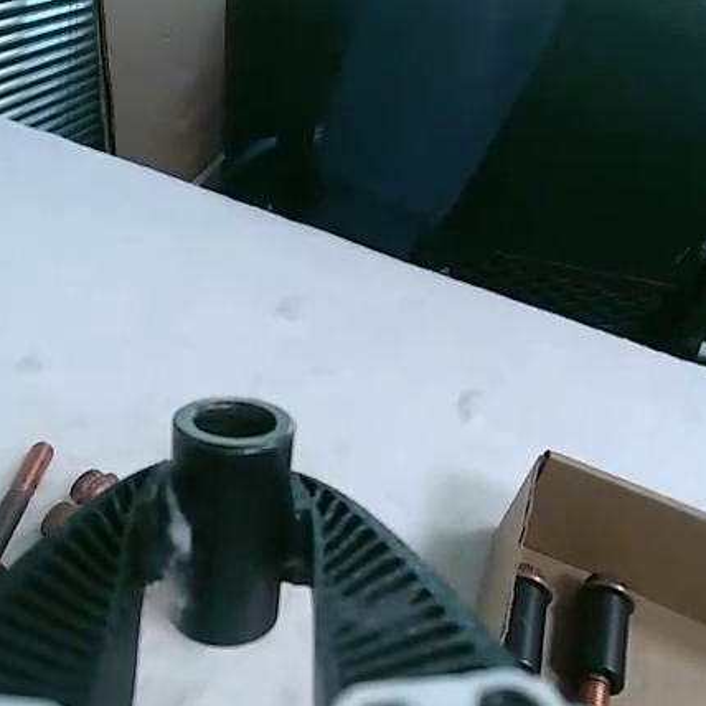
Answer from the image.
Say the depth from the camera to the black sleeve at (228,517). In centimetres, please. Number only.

11.9

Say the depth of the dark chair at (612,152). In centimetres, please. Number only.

65.0

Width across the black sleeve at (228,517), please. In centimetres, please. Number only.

1.8

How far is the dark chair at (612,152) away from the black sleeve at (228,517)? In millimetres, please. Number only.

650

